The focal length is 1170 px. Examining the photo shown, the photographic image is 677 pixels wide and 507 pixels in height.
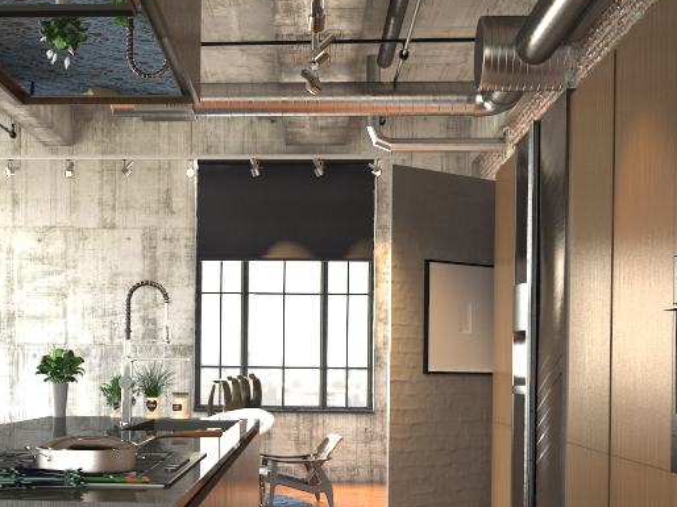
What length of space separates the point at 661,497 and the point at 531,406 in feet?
8.28

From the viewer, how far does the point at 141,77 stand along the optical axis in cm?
394

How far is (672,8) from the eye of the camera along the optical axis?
4.62 metres

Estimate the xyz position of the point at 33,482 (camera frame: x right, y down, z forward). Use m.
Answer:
(-0.73, 0.55, 2.71)

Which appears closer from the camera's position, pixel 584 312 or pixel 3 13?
pixel 3 13

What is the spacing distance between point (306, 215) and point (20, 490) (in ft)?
45.3

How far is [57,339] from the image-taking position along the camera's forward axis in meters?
16.2

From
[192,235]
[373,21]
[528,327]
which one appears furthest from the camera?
[192,235]

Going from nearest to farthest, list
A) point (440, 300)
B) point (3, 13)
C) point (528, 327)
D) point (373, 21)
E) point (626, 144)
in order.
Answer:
point (3, 13) < point (626, 144) < point (528, 327) < point (440, 300) < point (373, 21)

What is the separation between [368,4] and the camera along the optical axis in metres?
12.3

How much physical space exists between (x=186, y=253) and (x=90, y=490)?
13.8m

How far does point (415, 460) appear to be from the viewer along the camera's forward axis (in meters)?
9.07

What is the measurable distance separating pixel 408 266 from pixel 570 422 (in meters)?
3.26

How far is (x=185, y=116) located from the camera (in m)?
12.4

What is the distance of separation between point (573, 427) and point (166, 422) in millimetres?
2233

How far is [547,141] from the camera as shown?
22.4 ft

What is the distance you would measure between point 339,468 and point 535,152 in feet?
31.9

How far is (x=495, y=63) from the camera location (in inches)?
413

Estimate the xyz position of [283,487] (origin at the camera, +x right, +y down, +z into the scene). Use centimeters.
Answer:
(-70, 304, 1497)

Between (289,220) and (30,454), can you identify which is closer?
(30,454)

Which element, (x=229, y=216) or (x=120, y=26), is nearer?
(x=120, y=26)

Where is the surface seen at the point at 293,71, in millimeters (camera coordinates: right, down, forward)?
(-489, -1887, 12497)

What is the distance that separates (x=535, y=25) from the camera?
31.7ft
